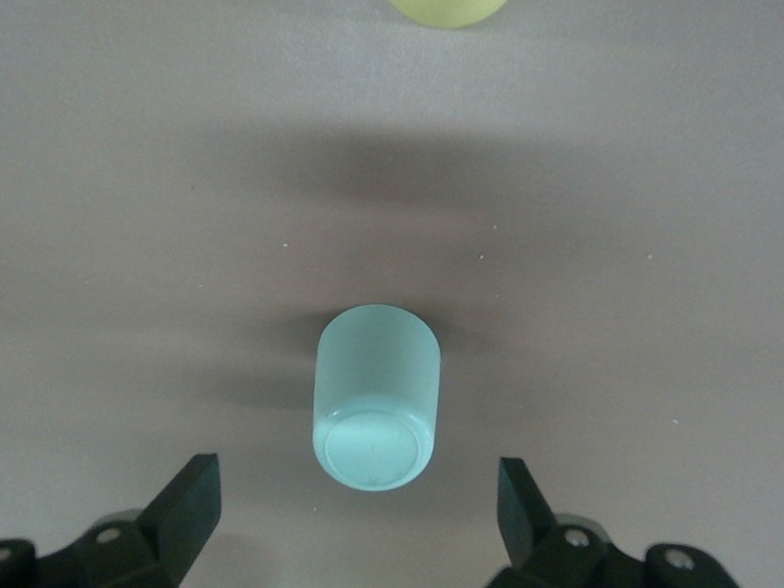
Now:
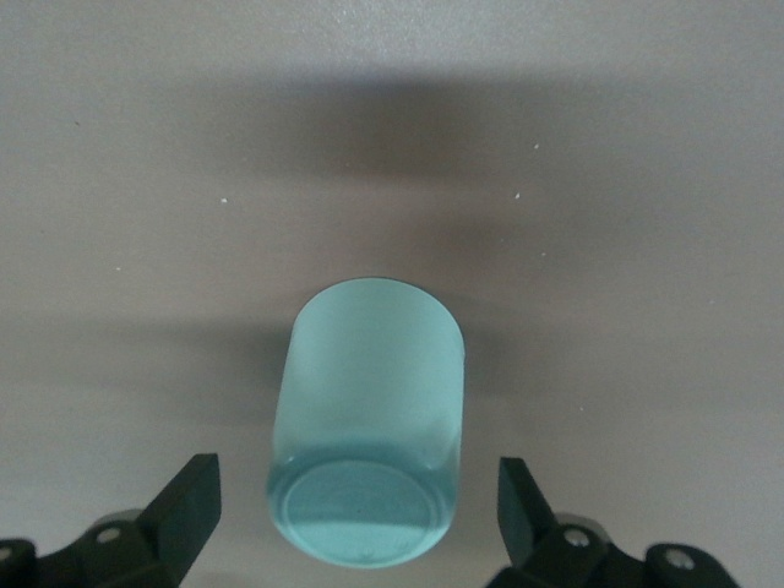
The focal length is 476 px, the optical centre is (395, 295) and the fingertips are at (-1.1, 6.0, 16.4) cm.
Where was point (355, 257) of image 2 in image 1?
[365, 286]
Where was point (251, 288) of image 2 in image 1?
[286, 307]
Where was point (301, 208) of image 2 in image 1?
[324, 239]
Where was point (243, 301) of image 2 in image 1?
[279, 317]
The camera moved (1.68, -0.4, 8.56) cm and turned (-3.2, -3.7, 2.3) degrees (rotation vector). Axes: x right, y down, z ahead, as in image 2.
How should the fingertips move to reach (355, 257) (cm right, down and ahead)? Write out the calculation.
In image 1: (365, 286)
Lens distortion: small
With the camera's turn undone = (365, 286) rotated by (3.2, 3.7, -2.3) degrees = (395, 260)
Parallax in x = 395 - 355 = 40 px
Pixels from centre = 395 - 395 = 0 px
Depth = (focal length · move right - pixels from centre · move ahead) / parallax = (476 · 1.68 - 0 · 8.56) / 40 = (799.68 - 0) / 40 = 799.68 / 40 = 20.0 cm
Right of the camera = (x - centre x) · depth / focal length = (355 - 395) · 20.0 / 476 = -1.7 cm
Down from the camera = (y - centre y) · depth / focal length = (257 - 295) · 20.0 / 476 = -1.6 cm
From the fingertips = (right, down, depth) - fingertips = (-1.7, -1.6, 20.0) - (-1.1, 6.0, 16.4) = (-0.6, -7.6, 3.6) cm
Would the fingertips close on that exact spot? no
